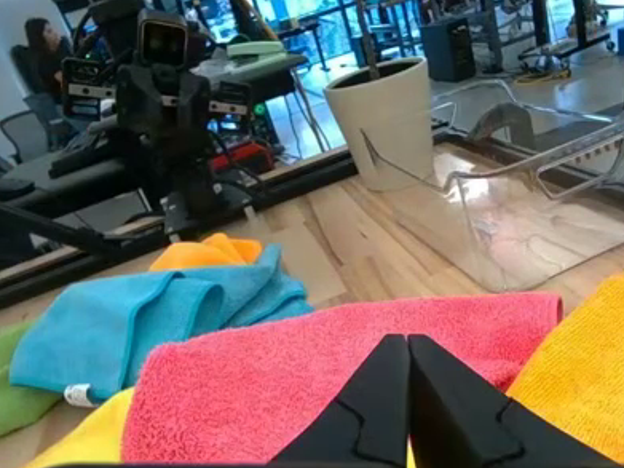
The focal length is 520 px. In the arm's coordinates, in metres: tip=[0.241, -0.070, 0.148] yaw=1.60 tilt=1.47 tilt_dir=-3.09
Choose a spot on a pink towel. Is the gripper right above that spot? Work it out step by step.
Pink towel: pixel (236, 387)
Spot straight below the gripper: below the image
Gap right in the image: about -0.117 m
Gap up in the image: about 0.148 m
Image right, in the arm's axes = (cos(yaw), sin(yaw)) = (cos(1.60), sin(1.60)) = (-0.029, 1.000)
Image up, in the arm's axes = (-sin(yaw), cos(yaw)) = (-1.000, -0.029)
Move = gap right * image right + gap up * image up = -0.117 * (-0.029, 1.000) + 0.148 * (-1.000, -0.029) = (-0.145, -0.121) m
Goal = tip + move = (0.241, -0.070) + (-0.145, -0.121) = (0.096, -0.191) m
Length of the move = sqrt((-0.145)^2 + (-0.121)^2) = 0.189 m
Lined up (within 0.02 m)? 0.189 >= 0.02, so no
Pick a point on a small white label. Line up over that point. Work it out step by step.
Small white label: pixel (74, 392)
Spot straight below the gripper: below the image
Gap right in the image: about -0.281 m
Gap up in the image: about 0.223 m
Image right, in the arm's axes = (cos(yaw), sin(yaw)) = (cos(1.60), sin(1.60)) = (-0.029, 1.000)
Image up, in the arm's axes = (-sin(yaw), cos(yaw)) = (-1.000, -0.029)
Move = gap right * image right + gap up * image up = -0.281 * (-0.029, 1.000) + 0.223 * (-1.000, -0.029) = (-0.215, -0.287) m
Goal = tip + move = (0.241, -0.070) + (-0.215, -0.287) = (0.026, -0.357) m
Length of the move = sqrt((-0.215)^2 + (-0.287)^2) = 0.359 m
Lined up already (within 0.02 m)? 0.359 >= 0.02, so no
